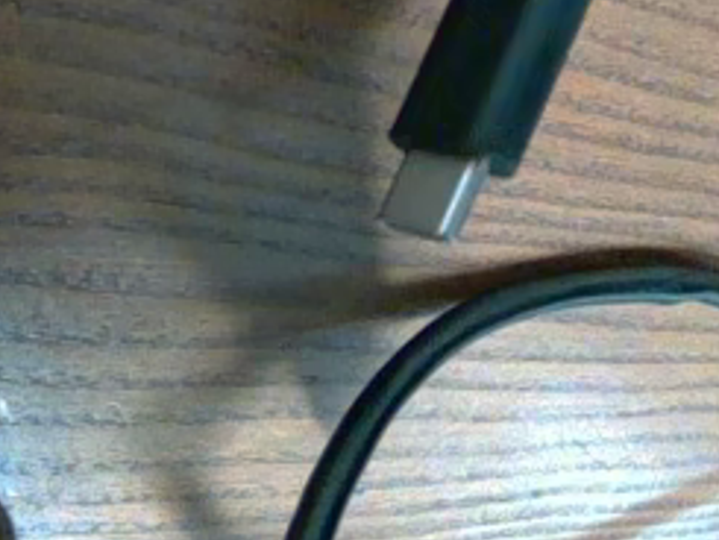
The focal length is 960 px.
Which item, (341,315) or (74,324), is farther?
(341,315)

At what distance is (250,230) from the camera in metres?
0.094

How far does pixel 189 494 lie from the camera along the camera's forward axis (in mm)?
104

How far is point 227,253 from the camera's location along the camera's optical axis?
0.094m

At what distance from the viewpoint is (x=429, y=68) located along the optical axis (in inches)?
3.40

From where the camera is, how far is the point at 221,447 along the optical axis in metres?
0.104

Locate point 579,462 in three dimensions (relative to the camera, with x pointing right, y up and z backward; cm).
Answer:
(3.2, -2.9, -14.8)

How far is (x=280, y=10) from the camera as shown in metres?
0.086

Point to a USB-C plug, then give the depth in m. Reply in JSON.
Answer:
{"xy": [488, 57], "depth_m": 0.083}

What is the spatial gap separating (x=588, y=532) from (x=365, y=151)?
0.290 ft

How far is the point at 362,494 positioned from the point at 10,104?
0.069 metres

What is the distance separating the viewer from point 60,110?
0.253 feet

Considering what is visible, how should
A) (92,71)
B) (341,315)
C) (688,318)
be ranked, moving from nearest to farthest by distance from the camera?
(92,71) < (341,315) < (688,318)

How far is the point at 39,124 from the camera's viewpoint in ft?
0.251

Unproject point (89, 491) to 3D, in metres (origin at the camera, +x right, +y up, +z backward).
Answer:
(-0.028, -0.023, -0.095)

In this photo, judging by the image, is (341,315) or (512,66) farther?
(341,315)

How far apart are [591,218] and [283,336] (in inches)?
1.79
